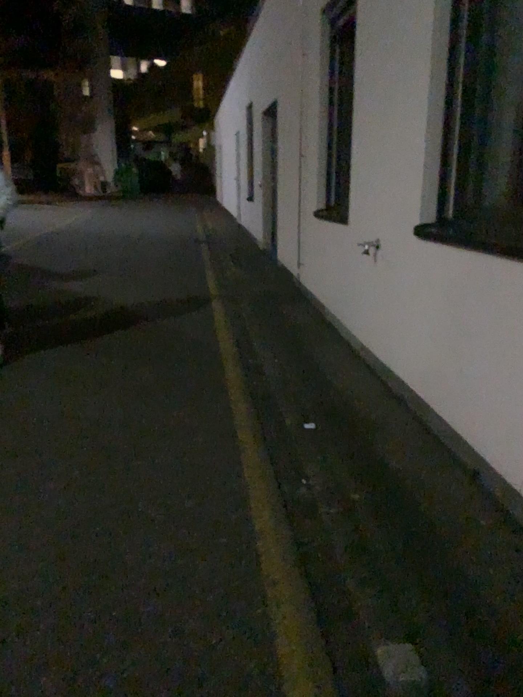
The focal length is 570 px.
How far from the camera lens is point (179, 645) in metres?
1.74

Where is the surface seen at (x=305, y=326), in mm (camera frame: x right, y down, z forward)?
(383, -121, 4918)

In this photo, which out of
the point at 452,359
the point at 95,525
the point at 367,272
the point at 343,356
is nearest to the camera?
the point at 95,525

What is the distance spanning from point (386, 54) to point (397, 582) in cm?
287

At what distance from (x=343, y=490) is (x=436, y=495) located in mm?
391

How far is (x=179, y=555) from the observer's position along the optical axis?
2135 millimetres

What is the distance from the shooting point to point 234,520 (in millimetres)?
2357

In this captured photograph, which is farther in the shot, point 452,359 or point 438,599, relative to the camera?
point 452,359

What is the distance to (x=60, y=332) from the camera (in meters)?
4.75

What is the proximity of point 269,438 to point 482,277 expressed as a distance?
1351 millimetres

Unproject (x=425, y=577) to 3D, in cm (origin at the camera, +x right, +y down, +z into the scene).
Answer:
(57, 82, 198)

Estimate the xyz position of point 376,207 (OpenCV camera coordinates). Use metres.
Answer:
(0.73, -0.84, 3.61)

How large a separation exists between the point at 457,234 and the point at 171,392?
196 cm

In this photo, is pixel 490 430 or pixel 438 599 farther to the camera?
pixel 490 430

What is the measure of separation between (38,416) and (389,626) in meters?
2.27

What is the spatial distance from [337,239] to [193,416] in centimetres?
203

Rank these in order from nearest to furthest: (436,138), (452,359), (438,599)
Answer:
1. (438,599)
2. (452,359)
3. (436,138)

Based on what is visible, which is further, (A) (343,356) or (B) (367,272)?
(A) (343,356)

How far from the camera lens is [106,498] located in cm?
248

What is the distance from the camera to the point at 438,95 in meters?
2.92

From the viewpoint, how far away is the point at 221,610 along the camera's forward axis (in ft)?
6.15

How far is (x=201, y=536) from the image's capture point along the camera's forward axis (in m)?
2.25

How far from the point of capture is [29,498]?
2.47m
